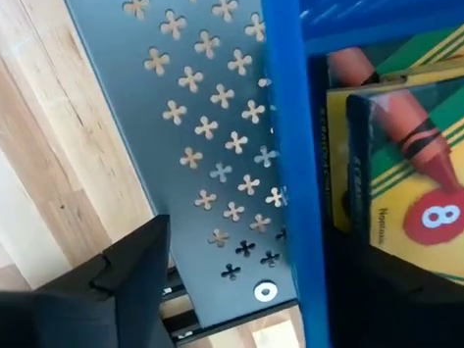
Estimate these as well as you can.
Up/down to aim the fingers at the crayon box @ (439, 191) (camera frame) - up
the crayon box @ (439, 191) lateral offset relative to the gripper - 59 millimetres to the right
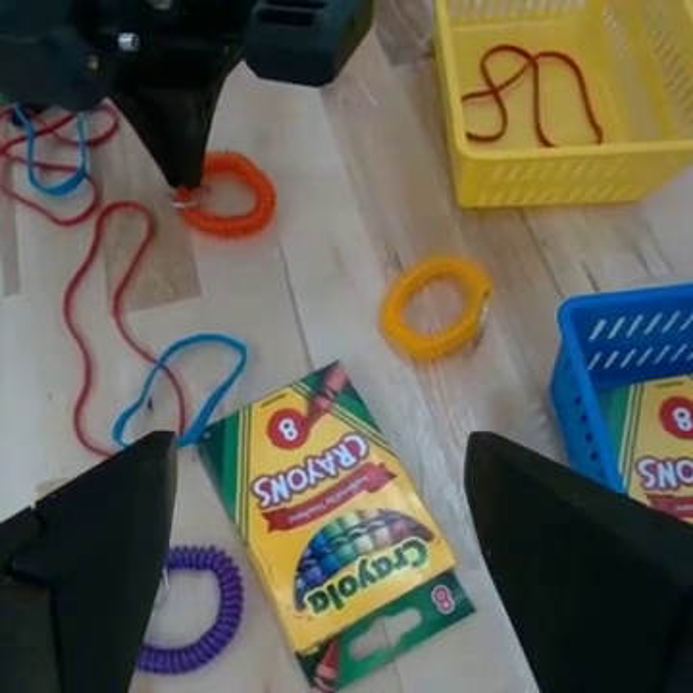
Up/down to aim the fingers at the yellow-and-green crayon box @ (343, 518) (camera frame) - down
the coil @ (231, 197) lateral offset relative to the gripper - 26 millimetres to the left
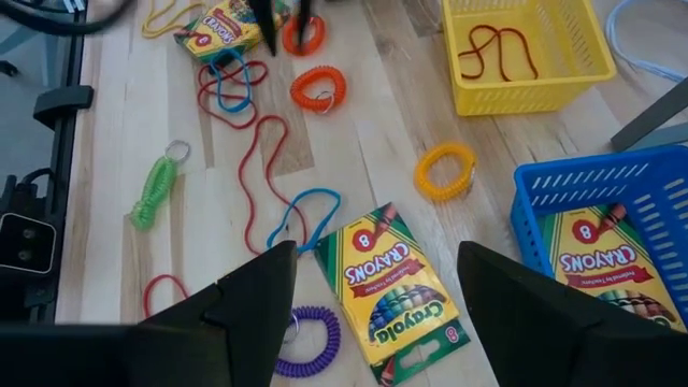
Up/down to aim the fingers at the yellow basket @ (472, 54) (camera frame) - up
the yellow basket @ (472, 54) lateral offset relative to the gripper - 115 millimetres to the right
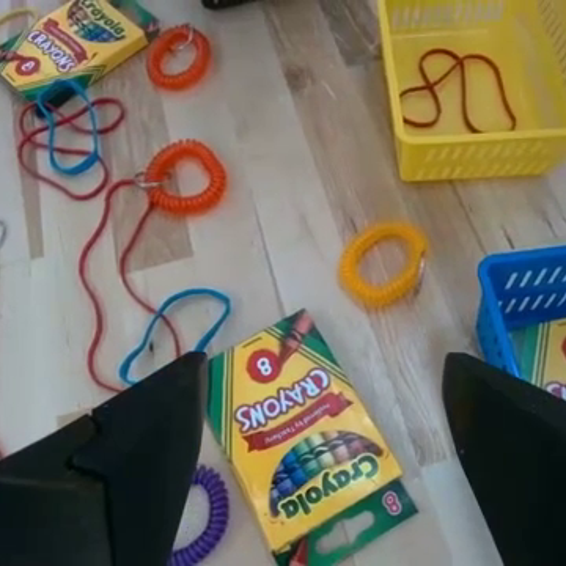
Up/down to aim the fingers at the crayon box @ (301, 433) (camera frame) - down
